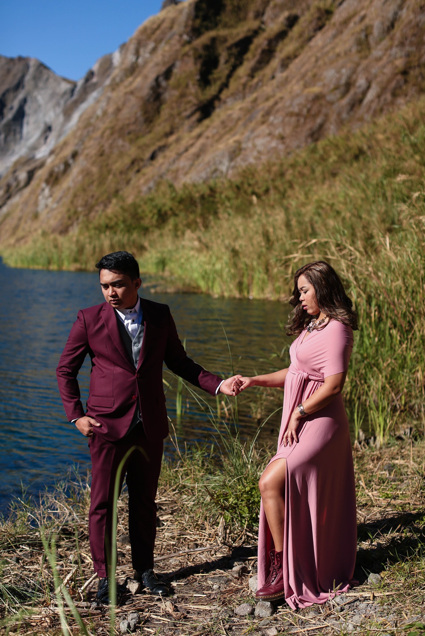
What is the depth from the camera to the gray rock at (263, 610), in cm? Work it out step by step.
Opposite edges: (254, 609), (274, 609)
True size across the line of sight ≈ 8.9 cm
Size in the image = 274 - 254 = 20 px
Focal length ≈ 570 px
Distance from the camera = focal length · true size / size in the image = 570 · 8.9 / 20 = 253.7 cm
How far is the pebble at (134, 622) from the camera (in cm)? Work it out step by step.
Opposite edges: (132, 612), (132, 630)
True size across the line of sight ≈ 8.5 cm
Size in the image = 630 - 612 = 18 px
Distance from the camera = focal length · true size / size in the image = 570 · 8.5 / 18 = 269.2 cm
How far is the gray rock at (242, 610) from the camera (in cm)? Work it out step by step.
Opposite edges: (234, 611), (253, 607)
True size across the line of sight ≈ 8.9 cm
Size in the image = √((253 - 234)² + (611 - 607)²) = 19 px
Distance from the camera = focal length · true size / size in the image = 570 · 8.9 / 19 = 267.0 cm
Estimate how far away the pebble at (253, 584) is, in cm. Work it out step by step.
Opposite edges: (254, 574), (254, 593)
True size across the line of sight ≈ 9.5 cm
Size in the image = 593 - 574 = 19 px
Distance from the camera = focal length · true size / size in the image = 570 · 9.5 / 19 = 285.0 cm
